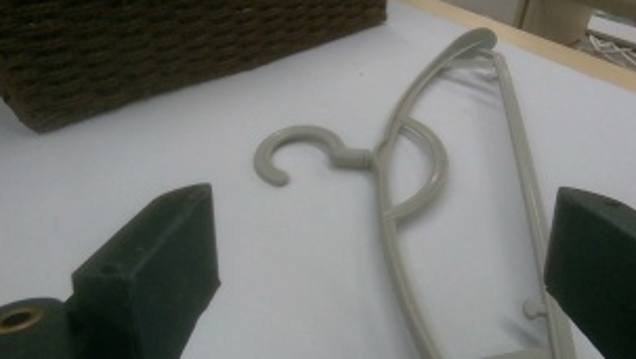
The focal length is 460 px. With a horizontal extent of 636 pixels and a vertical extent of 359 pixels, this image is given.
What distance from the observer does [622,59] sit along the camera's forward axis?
76.80 inches

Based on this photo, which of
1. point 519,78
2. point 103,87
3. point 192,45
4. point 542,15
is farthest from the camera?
point 542,15

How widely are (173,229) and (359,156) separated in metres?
0.24

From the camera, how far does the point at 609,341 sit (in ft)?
0.26

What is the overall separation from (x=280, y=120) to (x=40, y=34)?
0.18m

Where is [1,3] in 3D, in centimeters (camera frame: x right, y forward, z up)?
(-20.5, 30.2, 11.4)

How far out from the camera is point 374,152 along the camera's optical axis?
0.32 m

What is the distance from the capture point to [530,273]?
0.25 metres

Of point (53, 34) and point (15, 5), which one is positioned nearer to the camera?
point (15, 5)

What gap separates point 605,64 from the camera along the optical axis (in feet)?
1.58

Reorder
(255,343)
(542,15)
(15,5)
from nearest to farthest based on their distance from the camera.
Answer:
(255,343) → (15,5) → (542,15)

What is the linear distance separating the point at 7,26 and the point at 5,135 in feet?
0.29

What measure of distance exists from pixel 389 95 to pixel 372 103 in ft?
0.07

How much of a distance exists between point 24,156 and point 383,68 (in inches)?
12.06

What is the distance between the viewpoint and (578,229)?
8.7cm

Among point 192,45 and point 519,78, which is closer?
point 192,45

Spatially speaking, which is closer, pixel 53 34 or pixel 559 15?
pixel 53 34

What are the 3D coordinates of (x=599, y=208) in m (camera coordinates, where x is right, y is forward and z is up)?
(0.053, 0.083, -0.006)

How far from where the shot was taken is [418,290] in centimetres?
24.1

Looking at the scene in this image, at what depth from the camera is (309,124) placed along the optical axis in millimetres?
364

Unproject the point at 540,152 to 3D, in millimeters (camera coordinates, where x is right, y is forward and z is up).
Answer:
(167, 334, 21)

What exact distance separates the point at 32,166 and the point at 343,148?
21.9 centimetres

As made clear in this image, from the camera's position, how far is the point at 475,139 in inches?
13.65
